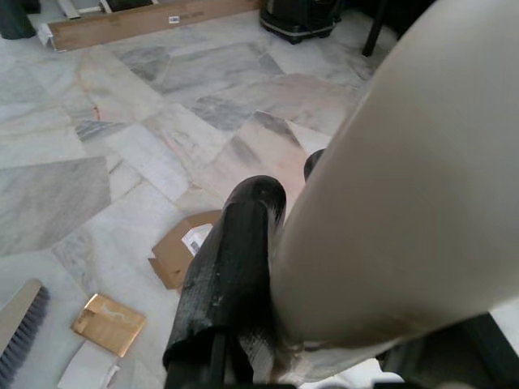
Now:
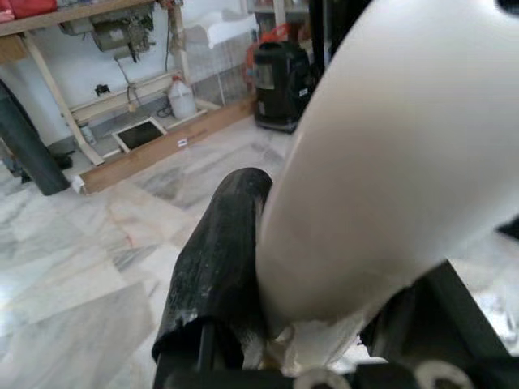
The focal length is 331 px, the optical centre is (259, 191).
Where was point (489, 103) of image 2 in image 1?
out of view
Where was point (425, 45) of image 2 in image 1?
out of view
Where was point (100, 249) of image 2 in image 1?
[63, 113]
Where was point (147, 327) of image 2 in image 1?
[104, 201]
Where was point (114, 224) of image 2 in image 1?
[82, 91]
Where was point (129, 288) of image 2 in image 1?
[89, 160]
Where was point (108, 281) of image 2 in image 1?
[67, 148]
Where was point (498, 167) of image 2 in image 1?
out of view
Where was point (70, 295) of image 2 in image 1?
[24, 152]
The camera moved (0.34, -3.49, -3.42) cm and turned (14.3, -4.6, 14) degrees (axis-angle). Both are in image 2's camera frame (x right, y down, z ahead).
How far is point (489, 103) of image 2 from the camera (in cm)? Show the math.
Same point in image 1: out of view, so can't triangulate
Depth by eye ≈ 6.1 cm
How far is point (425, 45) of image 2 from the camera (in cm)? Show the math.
Same point in image 1: out of view, so can't triangulate
Depth by eye ≈ 6.6 cm
